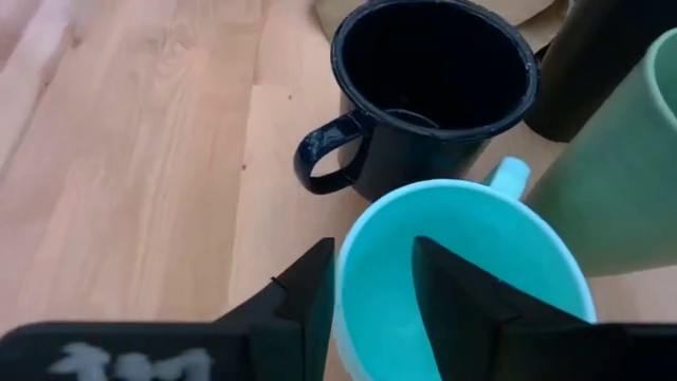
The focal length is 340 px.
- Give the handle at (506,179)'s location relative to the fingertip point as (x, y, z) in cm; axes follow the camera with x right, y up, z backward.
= (6.0, 2.4, -3.6)
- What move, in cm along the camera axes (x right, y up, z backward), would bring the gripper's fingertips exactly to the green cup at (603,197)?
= (10.0, 1.6, -3.3)
